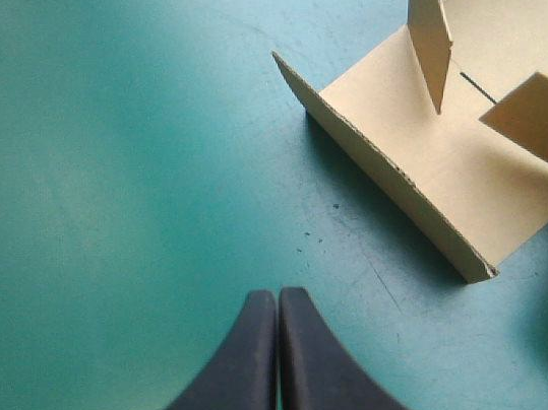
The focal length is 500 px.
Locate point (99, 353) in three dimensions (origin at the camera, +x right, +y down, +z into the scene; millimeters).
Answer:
(-129, 110, 374)

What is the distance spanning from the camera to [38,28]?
46.9 centimetres

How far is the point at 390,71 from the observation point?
15.60 inches

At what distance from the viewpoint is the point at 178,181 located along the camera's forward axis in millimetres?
403

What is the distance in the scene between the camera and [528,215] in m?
0.349

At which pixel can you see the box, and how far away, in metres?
(438,168), 0.369 metres

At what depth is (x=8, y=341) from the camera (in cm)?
38.9

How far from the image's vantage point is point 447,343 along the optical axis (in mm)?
336

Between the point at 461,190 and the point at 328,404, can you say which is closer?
the point at 328,404

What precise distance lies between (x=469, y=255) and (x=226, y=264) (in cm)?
17.0

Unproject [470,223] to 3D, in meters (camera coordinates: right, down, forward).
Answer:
(0.137, 0.013, 0.354)

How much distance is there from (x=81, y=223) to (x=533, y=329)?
33.7 centimetres

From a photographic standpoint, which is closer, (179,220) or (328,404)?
(328,404)

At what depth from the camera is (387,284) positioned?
353 mm

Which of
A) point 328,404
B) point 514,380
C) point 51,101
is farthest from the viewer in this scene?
point 51,101

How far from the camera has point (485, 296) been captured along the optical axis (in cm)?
34.1

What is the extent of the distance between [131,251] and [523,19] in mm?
351

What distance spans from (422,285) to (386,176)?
83 mm
